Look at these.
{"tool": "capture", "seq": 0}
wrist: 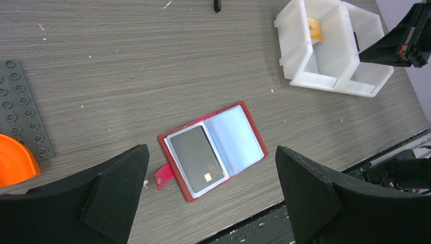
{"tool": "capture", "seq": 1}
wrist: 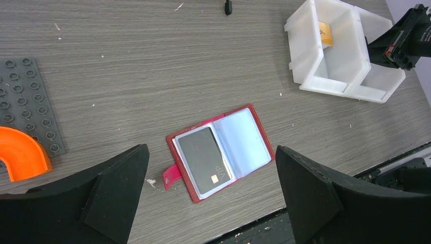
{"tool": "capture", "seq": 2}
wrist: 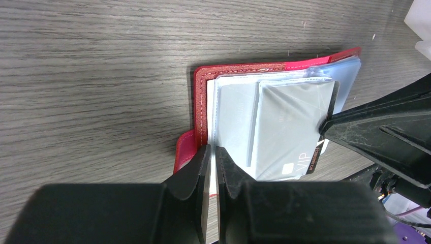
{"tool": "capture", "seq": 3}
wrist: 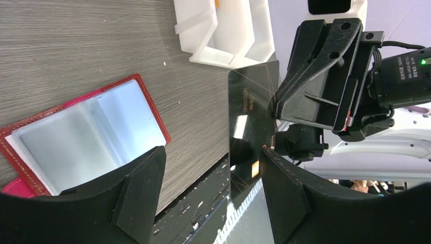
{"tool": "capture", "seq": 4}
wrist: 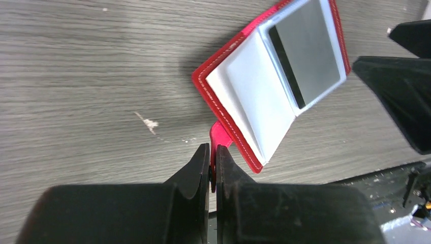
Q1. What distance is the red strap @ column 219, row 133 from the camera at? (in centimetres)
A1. The distance between the lens and the red strap @ column 219, row 133 is 16.7 centimetres.

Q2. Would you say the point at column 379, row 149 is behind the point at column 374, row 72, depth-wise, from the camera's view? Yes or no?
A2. yes

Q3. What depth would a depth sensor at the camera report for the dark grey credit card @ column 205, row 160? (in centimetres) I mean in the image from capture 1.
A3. From where the picture was taken, the dark grey credit card @ column 205, row 160 is about 32.0 centimetres away.

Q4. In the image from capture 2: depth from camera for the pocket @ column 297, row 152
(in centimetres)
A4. Relative to the camera, the pocket @ column 297, row 152 sits at a depth of 17.9 centimetres.

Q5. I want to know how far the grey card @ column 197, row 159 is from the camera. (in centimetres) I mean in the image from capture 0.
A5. The picture puts the grey card @ column 197, row 159 at a depth of 31.8 centimetres.

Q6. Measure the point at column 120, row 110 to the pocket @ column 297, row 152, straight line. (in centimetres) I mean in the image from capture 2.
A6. As the crow flies, the point at column 120, row 110 to the pocket @ column 297, row 152 is 13.7 centimetres.

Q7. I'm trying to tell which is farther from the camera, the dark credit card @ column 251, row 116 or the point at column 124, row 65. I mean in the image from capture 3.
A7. In terms of distance to the camera, between the dark credit card @ column 251, row 116 and the point at column 124, row 65 the larger belongs to the point at column 124, row 65.

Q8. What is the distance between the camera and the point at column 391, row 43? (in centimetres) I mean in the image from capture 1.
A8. In camera coordinates, the point at column 391, row 43 has a depth of 41.1 centimetres.

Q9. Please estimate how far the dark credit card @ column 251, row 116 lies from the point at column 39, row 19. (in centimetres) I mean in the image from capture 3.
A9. From the dark credit card @ column 251, row 116 to the point at column 39, row 19 it is 22.1 centimetres.

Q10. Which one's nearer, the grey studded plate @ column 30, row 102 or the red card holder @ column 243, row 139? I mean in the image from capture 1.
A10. Comparing the grey studded plate @ column 30, row 102 and the red card holder @ column 243, row 139, the smaller distance from the camera belongs to the grey studded plate.

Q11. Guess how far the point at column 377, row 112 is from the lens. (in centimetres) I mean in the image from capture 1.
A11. The depth of the point at column 377, row 112 is 51.9 centimetres.

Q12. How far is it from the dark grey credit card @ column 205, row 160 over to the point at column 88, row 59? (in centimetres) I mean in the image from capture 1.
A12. The vector from the dark grey credit card @ column 205, row 160 to the point at column 88, row 59 has a length of 21.5 centimetres.

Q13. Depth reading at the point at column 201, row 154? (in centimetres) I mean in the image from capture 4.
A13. In camera coordinates, the point at column 201, row 154 has a depth of 12.4 centimetres.

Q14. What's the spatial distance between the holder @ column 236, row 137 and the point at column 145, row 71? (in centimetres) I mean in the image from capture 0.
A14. Measured in 3D, the distance from the holder @ column 236, row 137 to the point at column 145, row 71 is 17.3 centimetres.

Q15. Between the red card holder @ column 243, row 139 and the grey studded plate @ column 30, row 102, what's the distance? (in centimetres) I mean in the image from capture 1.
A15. The vector from the red card holder @ column 243, row 139 to the grey studded plate @ column 30, row 102 has a length of 28.5 centimetres.

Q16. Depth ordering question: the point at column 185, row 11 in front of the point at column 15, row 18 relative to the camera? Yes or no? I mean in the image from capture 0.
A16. no

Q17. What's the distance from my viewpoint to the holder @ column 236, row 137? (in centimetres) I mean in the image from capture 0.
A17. By my estimate, the holder @ column 236, row 137 is 35.0 centimetres from the camera.

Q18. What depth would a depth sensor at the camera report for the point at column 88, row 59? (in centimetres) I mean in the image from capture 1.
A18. In camera coordinates, the point at column 88, row 59 has a depth of 30.0 centimetres.

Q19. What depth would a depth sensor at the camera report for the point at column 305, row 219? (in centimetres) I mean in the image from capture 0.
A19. The point at column 305, row 219 has a depth from the camera of 10.2 centimetres.

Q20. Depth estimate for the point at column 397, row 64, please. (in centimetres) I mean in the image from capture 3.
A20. The camera is separated from the point at column 397, row 64 by 23.6 centimetres.

